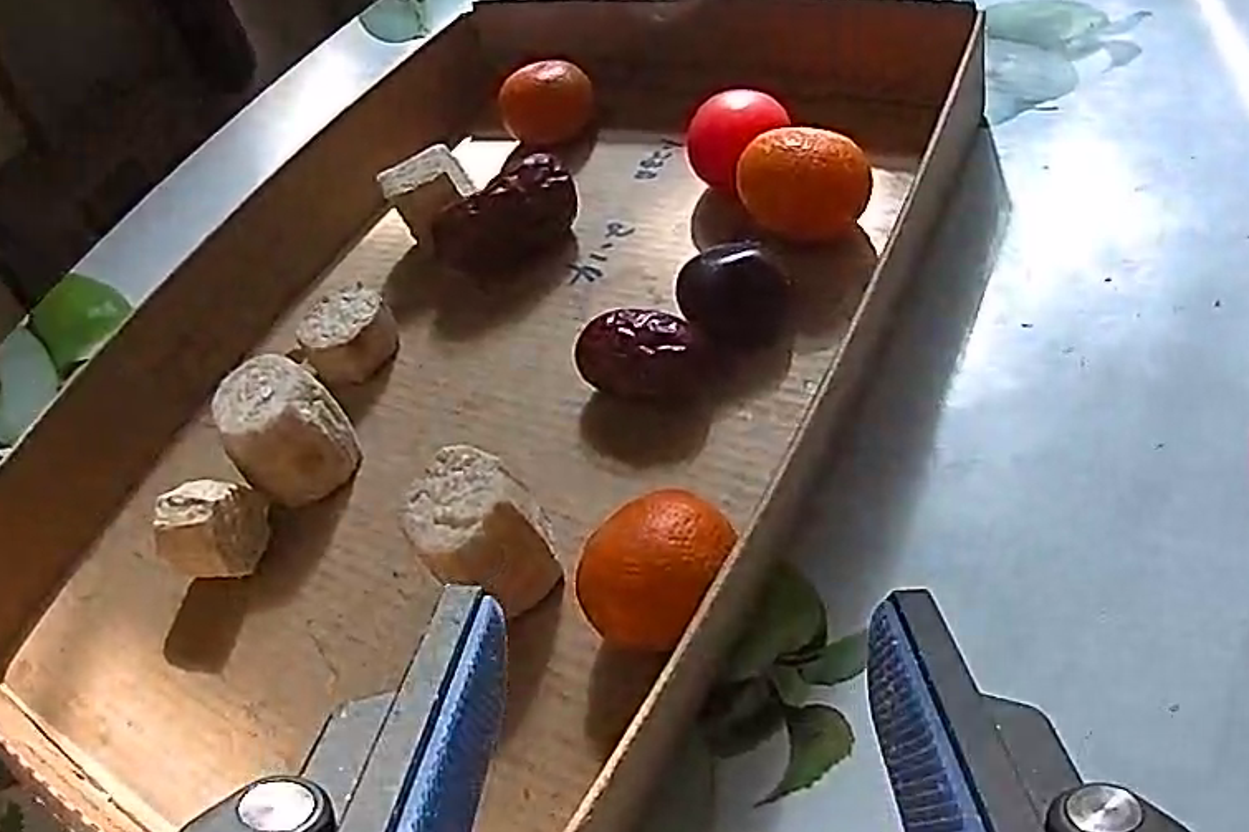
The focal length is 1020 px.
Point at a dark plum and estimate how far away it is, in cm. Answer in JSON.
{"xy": [733, 291], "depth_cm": 24.2}
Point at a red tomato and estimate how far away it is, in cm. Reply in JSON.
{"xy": [738, 138], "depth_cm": 28.0}
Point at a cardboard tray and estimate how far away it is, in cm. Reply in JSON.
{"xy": [862, 333], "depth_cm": 20.9}
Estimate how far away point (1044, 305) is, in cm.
23.9
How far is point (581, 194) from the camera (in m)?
0.316
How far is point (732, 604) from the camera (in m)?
0.178
